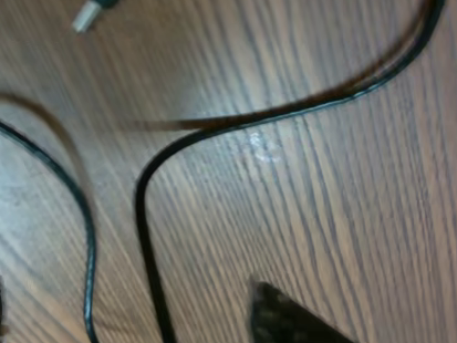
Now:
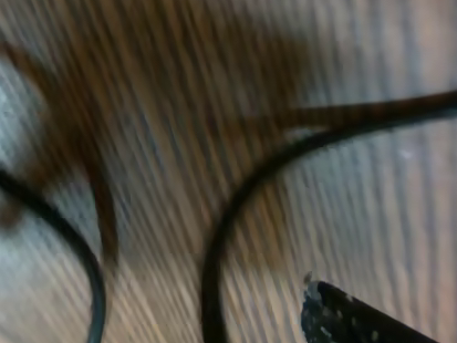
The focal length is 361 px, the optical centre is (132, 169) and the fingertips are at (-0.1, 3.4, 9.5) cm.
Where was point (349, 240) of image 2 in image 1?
[235, 194]
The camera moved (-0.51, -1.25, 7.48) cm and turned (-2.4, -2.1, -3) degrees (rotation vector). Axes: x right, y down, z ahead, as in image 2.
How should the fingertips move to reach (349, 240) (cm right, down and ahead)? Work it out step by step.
Same point in image 1: (235, 194)
Lens distortion: small
Without the rotation = (235, 194) rotated by (2.4, 2.1, 3) degrees = (248, 185)
Parallax in x = 248 - 349 = -101 px
Pixels from centre = 248 - 132 = 116 px
Depth = (focal length * move right - pixels from centre * move ahead) / parallax = (361 * (-0.51) - 116 * 7.48) / (-101) = (-184.11 - 867.68) / (-101) = -1051.79 / (-101) = 10.4 cm
Right of the camera = (x - centre x) * depth / focal length = (349 - 132) * 10.4 / 361 = 6.3 cm
Down from the camera = (y - centre y) * depth / focal length = (240 - 169) * 10.4 / 361 = 2.0 cm
Offset = (right, down, depth) - fingertips = (6.3, 2.0, 10.4) - (-0.1, 3.4, 9.5) = (6.4, -1.4, 0.9) cm
Between the fingers? no
